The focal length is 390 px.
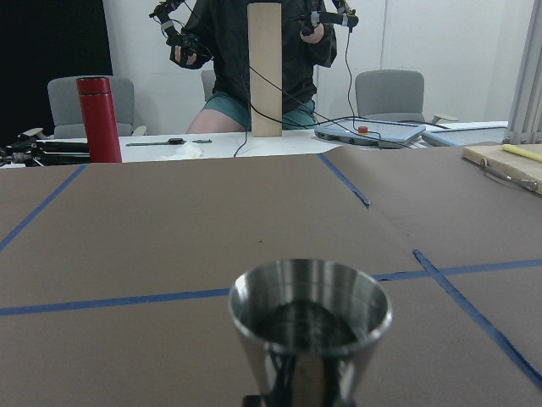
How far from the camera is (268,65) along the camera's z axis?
121.6 centimetres

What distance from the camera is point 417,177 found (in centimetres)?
58.0

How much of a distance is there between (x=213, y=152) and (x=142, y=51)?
1.47m

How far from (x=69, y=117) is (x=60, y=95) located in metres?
0.12

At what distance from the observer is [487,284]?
330mm

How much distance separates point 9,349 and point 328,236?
286mm

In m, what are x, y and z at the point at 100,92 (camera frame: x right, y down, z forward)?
(-0.347, -0.229, 0.797)

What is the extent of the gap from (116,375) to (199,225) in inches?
8.50

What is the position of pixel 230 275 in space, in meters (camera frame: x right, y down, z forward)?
(-0.036, 0.062, 0.347)

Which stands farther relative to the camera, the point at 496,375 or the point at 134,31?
the point at 134,31

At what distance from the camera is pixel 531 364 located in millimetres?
248

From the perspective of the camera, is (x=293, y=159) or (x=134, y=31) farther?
(x=134, y=31)

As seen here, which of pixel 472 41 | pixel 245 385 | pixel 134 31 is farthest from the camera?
pixel 472 41

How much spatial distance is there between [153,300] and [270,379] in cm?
18.9

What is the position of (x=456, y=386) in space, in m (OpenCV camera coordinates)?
(0.110, 0.108, 0.234)

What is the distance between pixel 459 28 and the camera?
256.8 centimetres

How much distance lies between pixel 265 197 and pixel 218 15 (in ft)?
3.92

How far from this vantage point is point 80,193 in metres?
0.54

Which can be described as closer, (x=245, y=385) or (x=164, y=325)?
(x=245, y=385)

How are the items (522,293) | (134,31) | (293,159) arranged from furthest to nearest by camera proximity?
1. (134,31)
2. (293,159)
3. (522,293)

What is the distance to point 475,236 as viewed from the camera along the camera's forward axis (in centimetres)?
41.0

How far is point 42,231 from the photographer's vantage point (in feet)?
1.42

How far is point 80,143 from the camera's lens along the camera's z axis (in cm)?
88.8
